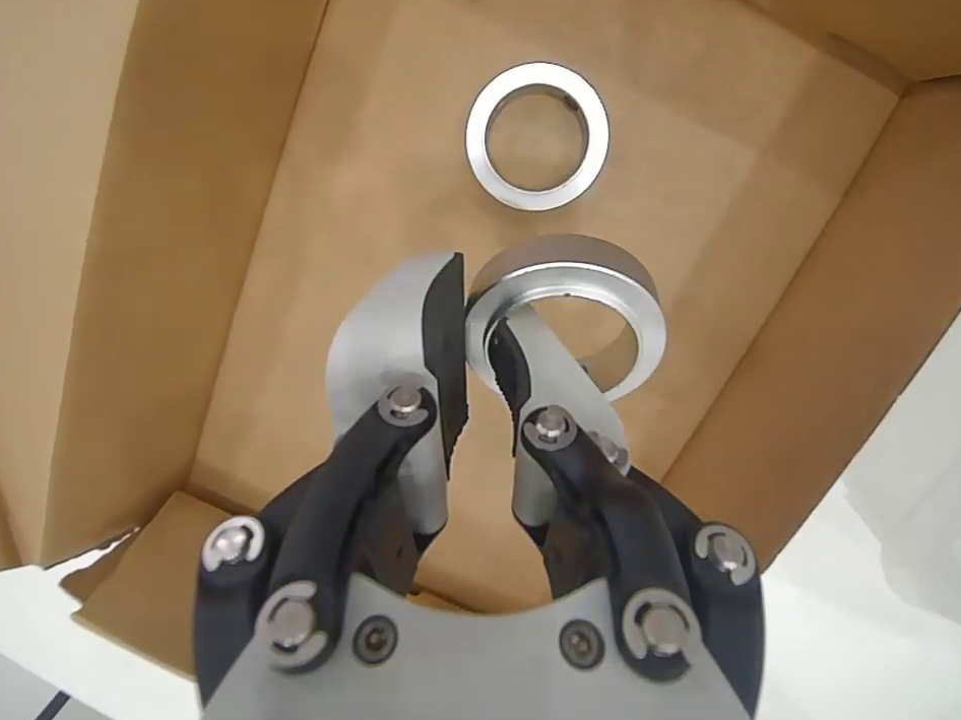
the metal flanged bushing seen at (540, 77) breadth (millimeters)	49
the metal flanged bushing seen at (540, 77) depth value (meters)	0.162
